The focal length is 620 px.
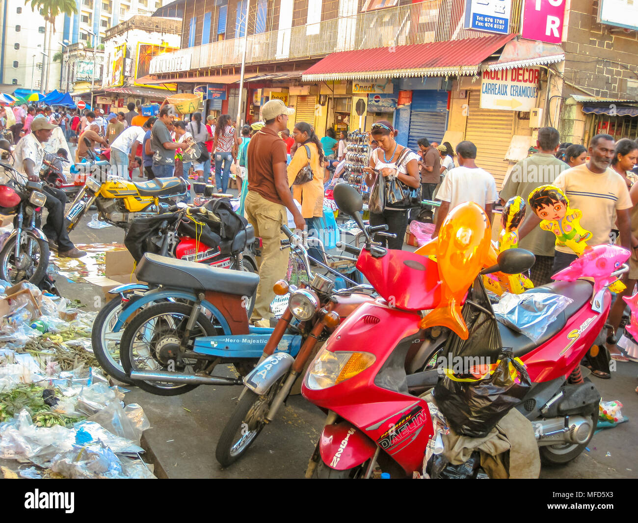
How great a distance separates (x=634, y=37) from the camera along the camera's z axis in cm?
1352

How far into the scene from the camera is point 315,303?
3189 millimetres

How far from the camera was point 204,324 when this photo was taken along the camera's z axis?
399cm

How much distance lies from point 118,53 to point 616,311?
5204 cm

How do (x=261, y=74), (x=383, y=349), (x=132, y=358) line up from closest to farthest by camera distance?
(x=383, y=349) < (x=132, y=358) < (x=261, y=74)

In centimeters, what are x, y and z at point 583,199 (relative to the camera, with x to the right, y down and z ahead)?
(215, -50, 502)

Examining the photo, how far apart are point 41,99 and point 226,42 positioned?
13.3 metres

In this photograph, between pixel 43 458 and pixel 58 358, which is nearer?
pixel 43 458

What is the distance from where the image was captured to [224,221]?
18.0 feet

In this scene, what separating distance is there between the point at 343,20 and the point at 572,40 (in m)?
8.76

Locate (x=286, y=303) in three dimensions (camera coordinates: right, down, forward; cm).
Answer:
(-26, 34, 490)

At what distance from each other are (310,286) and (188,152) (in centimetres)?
1006

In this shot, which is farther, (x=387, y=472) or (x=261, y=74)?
(x=261, y=74)

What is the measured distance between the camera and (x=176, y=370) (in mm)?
3953

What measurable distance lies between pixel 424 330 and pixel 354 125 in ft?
56.0

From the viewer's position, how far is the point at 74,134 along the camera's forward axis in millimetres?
35969

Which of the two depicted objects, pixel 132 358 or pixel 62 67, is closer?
pixel 132 358

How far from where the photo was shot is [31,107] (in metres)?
23.6

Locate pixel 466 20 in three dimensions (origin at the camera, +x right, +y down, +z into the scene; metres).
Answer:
(2.85, -4.65, 11.90)

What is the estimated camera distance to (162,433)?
12.1 ft

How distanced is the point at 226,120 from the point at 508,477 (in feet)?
43.0

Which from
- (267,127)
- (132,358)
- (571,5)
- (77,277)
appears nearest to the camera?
(132,358)

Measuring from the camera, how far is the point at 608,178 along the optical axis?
497 cm
